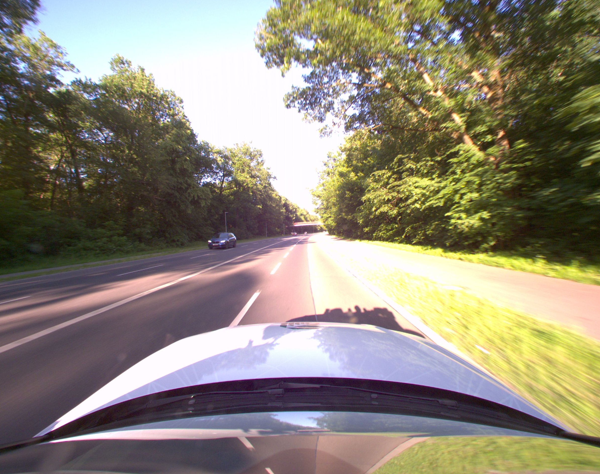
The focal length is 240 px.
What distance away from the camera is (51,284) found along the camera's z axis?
7.61 meters

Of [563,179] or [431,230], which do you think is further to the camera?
[431,230]

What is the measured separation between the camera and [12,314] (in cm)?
478

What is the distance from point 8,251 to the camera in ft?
43.2

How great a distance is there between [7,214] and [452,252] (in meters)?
22.2

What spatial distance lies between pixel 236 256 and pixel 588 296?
1453 centimetres

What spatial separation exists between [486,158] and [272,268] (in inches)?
435

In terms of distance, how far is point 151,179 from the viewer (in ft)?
72.8

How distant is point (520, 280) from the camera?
21.8 feet

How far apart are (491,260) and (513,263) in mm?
851

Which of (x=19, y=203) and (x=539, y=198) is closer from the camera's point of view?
(x=539, y=198)

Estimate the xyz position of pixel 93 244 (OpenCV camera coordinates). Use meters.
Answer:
(-15.68, 0.58, 18.00)

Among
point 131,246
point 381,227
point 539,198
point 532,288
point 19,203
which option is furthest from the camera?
point 381,227

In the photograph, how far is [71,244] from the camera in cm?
1770

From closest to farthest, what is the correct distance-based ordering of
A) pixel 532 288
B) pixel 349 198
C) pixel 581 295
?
pixel 581 295 < pixel 532 288 < pixel 349 198

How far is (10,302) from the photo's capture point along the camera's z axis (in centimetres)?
563

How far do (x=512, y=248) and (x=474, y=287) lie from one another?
6325 millimetres

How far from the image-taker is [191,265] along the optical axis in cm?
1161

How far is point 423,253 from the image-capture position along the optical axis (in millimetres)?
13920

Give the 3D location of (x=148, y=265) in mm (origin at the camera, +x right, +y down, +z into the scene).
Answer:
(-7687, 1412, 12088)

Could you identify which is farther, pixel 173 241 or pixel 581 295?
pixel 173 241

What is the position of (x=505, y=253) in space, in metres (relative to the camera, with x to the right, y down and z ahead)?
(7.87, 0.64, 9.38)

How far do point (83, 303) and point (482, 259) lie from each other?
13.0 m
